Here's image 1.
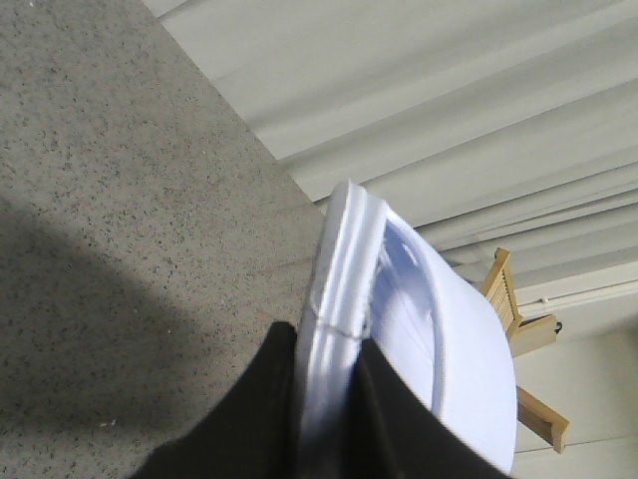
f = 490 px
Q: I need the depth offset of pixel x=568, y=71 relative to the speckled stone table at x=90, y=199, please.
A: Approximately 11.4 in.
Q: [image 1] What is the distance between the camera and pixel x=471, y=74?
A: That's 23.5 in.
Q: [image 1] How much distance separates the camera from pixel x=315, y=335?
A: It's roughly 3.6 in from the lens.
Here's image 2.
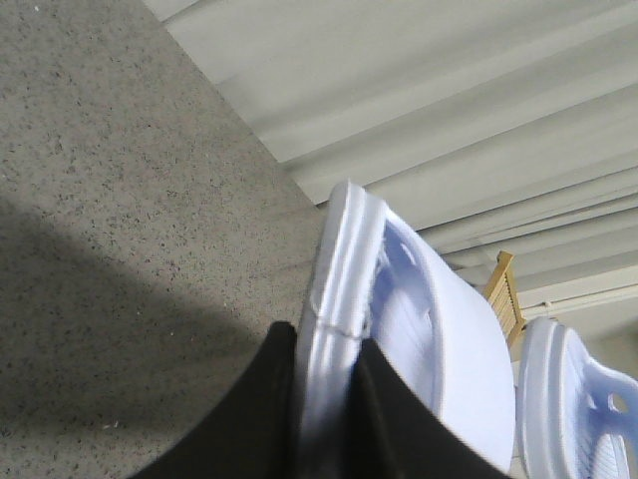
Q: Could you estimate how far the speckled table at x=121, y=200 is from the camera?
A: The camera is 14.0 in from the speckled table at x=121, y=200.
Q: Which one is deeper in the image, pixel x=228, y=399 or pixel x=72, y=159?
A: Probably pixel x=72, y=159.
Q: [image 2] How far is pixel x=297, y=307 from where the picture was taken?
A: I'd estimate 23.9 in.
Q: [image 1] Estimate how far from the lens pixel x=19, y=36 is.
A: Estimated at 12.1 in.
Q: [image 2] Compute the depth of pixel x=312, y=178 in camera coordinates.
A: Depth: 29.2 in.
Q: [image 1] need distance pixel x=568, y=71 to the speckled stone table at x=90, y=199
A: Around 22.5 in.
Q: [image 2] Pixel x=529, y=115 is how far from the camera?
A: Its depth is about 26.8 in.
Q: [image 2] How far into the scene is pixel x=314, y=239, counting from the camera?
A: Depth: 29.3 in.
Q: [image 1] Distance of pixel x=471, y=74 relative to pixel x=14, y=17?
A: My estimate is 18.7 in.
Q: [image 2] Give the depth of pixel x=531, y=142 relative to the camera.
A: It's about 28.8 in away.
